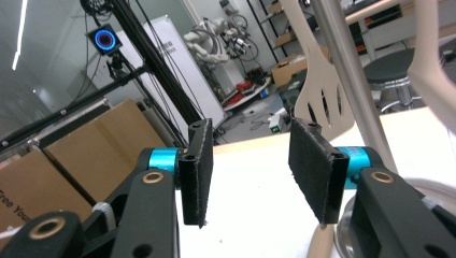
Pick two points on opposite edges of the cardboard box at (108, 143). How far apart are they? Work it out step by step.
True size ~ 71.1 cm
Edge pixels: (72, 176), (141, 114)
Size in the image = sqrt((141 - 72)**2 + (176 - 114)**2) = 93 px
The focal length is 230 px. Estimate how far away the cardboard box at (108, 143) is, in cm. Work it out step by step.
Depth = focal length * true size / size in the image = 230 * 71.1 / 93 = 175.8 cm
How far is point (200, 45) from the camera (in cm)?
284.5
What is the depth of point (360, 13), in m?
1.26
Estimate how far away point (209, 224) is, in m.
0.42
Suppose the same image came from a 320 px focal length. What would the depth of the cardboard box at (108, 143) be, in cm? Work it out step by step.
Depth = focal length * true size / size in the image = 320 * 71.1 / 93 = 244.6 cm
